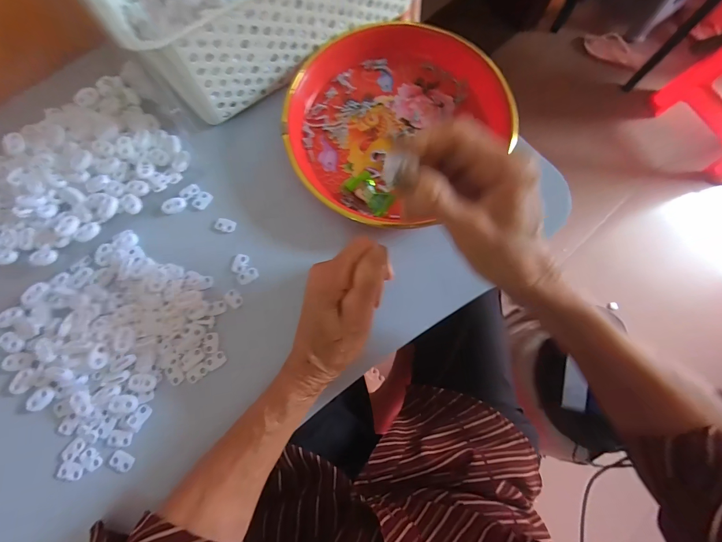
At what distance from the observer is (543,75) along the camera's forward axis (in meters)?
1.527

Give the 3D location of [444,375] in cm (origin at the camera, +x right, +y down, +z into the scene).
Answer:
(11.6, 14.6, 46.4)

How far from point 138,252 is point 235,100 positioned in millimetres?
178

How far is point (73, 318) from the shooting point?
0.292 meters

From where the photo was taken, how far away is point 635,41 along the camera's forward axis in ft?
4.460

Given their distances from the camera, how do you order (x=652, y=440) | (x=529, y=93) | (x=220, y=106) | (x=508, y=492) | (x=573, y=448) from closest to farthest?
(x=652, y=440)
(x=220, y=106)
(x=508, y=492)
(x=573, y=448)
(x=529, y=93)

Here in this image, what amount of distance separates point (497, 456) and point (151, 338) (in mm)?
409

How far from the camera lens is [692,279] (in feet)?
4.545

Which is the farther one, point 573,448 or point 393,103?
point 573,448

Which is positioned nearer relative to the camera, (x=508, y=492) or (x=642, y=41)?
(x=508, y=492)

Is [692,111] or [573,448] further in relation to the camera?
[692,111]

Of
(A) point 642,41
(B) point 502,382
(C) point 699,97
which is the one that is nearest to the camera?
(B) point 502,382

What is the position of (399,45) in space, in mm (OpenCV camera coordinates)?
(41, -236, 348)

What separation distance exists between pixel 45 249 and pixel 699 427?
1.756 ft

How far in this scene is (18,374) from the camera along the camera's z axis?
285 millimetres

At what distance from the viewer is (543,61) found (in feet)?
4.905

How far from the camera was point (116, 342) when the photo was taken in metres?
0.286

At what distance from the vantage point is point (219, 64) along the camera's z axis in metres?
0.287

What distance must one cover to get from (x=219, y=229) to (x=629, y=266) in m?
1.901

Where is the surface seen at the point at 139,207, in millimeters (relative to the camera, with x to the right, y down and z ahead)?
(-211, -60, 316)

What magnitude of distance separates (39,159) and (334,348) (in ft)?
1.094

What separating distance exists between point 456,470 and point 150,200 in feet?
1.436

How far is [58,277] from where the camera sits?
1.015 ft
